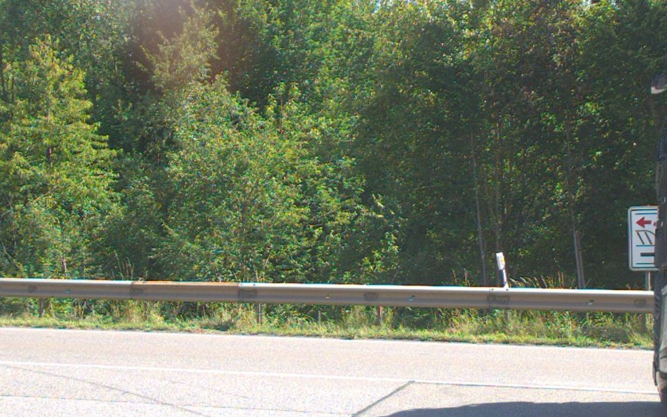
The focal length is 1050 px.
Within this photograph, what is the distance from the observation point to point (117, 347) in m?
14.2

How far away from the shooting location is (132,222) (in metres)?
25.4

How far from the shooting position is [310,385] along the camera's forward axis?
1080cm

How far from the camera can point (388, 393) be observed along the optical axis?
1029 cm

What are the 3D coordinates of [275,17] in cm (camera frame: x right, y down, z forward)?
(-198, -622, 3627)

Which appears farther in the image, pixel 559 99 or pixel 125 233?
pixel 125 233

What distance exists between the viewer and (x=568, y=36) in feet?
68.1

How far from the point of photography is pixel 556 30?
742 inches

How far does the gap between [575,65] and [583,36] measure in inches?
140

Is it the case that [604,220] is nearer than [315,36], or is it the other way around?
[604,220]

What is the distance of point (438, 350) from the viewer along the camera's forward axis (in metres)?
14.0

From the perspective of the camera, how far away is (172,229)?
2234 cm

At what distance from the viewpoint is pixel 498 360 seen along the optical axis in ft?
42.0

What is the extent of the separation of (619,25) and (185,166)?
11.0m

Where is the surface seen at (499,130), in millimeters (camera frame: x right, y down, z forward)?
(3557, -1589, 22446)

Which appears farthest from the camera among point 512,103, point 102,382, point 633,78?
point 512,103

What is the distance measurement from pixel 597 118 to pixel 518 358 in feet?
29.4

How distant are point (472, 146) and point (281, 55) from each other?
48.4 feet

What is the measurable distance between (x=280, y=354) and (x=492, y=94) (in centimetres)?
828

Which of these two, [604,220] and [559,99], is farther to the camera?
[604,220]

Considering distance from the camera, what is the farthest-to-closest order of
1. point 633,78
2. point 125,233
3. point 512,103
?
point 125,233 → point 512,103 → point 633,78

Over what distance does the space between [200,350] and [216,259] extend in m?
12.7

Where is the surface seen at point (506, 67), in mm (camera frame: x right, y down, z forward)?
(3321, -2566, 20152)
